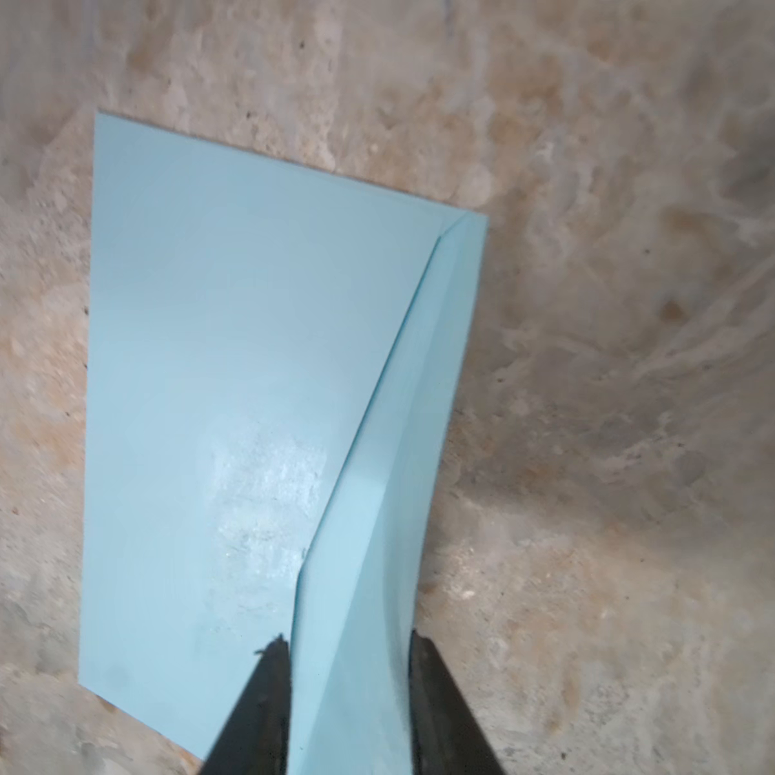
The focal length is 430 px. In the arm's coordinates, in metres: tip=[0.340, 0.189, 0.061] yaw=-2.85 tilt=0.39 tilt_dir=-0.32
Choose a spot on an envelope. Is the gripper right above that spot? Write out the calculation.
Envelope: at (283, 283)
Spot straight below the gripper: (387, 560)
Offset right in the picture ≈ -0.031 m
Offset up in the picture ≈ 0.076 m
Picture right, in the arm's axes = (cos(yaw), sin(yaw)) = (cos(-2.85), sin(-2.85)) = (-0.958, -0.287)
Picture up, in the arm's axes = (-sin(yaw), cos(yaw)) = (0.287, -0.958)
Move = offset right × picture right + offset up × picture up = -0.031 × (-0.958, -0.287) + 0.076 × (0.287, -0.958) = (0.052, -0.064) m
Goal = tip + move = (0.340, 0.189) + (0.052, -0.064) = (0.392, 0.125) m
Distance to move = √(0.052² + (-0.064)²) = 0.082 m
Lined up (within 0.02 m)? 0.082 ≥ 0.02, so no
